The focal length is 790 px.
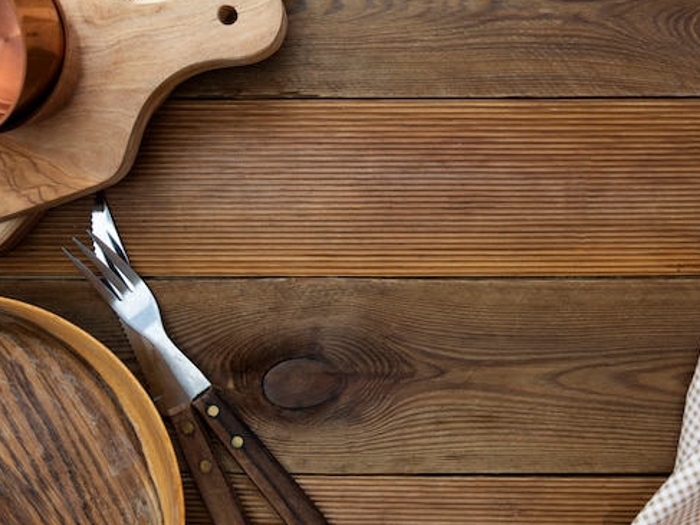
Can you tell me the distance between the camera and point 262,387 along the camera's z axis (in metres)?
0.62

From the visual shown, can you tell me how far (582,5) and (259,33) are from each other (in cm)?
25

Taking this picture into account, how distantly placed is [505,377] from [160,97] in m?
0.33

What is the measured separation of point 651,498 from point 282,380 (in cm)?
29

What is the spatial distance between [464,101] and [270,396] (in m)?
0.27

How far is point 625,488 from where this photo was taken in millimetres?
603

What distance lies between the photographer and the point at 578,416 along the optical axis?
0.61 m

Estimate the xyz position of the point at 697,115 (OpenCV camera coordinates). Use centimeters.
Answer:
(26, -11, 59)

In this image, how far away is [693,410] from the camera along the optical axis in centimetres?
58

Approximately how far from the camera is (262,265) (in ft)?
2.04

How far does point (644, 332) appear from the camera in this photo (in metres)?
0.60

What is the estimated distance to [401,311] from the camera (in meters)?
0.62

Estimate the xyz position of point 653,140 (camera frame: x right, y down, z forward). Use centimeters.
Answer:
(23, -9, 60)

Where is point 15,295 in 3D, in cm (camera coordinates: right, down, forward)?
(-26, 3, 64)

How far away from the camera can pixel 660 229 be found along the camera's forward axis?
23.6 inches

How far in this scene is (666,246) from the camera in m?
0.60

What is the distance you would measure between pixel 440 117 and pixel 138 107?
221 millimetres

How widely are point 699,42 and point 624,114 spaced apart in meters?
0.08
